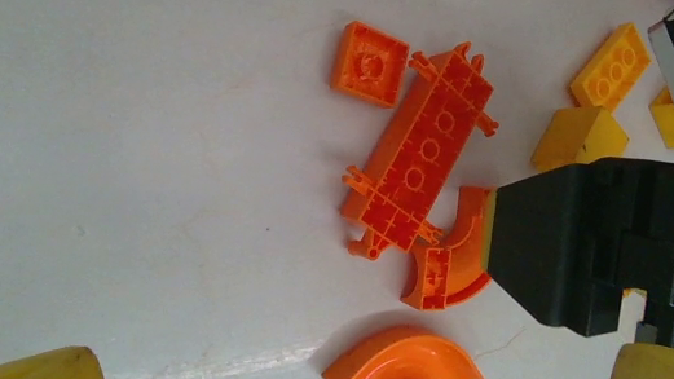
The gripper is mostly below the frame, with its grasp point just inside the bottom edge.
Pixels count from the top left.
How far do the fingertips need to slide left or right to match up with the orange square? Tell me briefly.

Close to 0.8 centimetres right.

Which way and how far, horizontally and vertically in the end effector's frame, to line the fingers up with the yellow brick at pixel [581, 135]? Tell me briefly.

Move the gripper 12.8 centimetres right and 2.7 centimetres down.

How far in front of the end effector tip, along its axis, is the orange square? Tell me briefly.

17.3 centimetres ahead.

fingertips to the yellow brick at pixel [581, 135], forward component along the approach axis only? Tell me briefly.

19.9 centimetres more.

